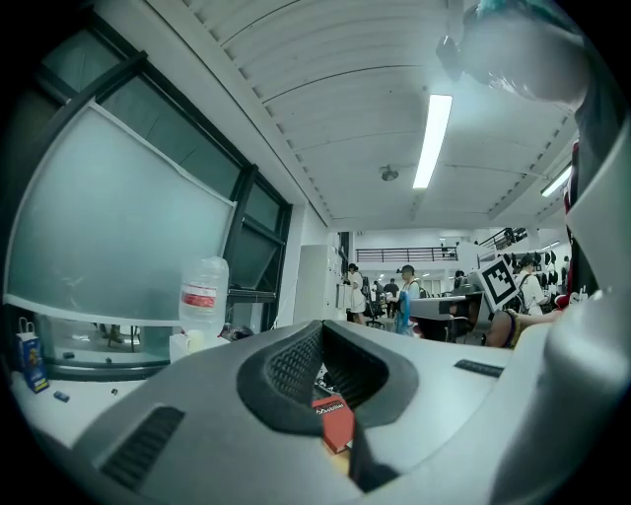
point <397, 126> camera depth: 4.0ft
point <272, 287> distance to camera: 6.7ft
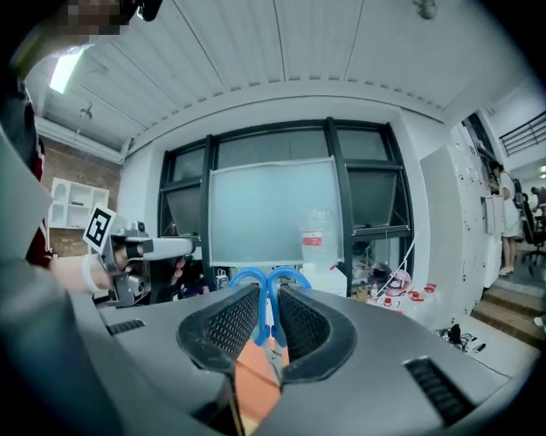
point <372, 260> camera depth: 5.5ft
point <232, 102> distance to camera: 4.2ft
